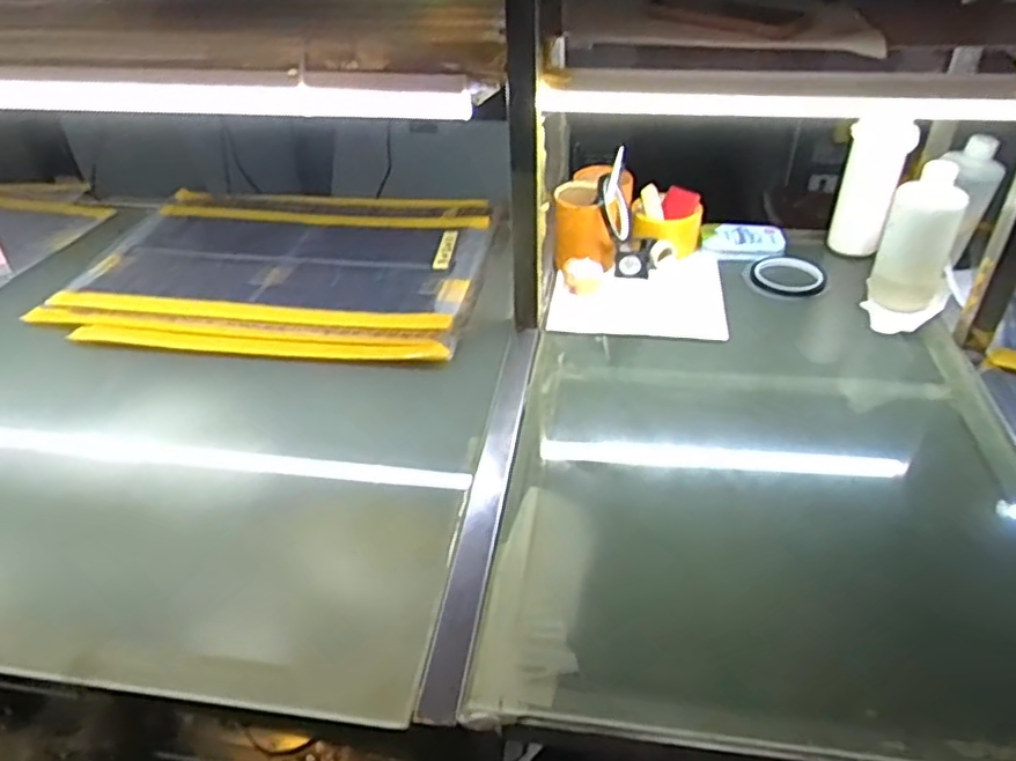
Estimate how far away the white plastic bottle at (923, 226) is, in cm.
82.0
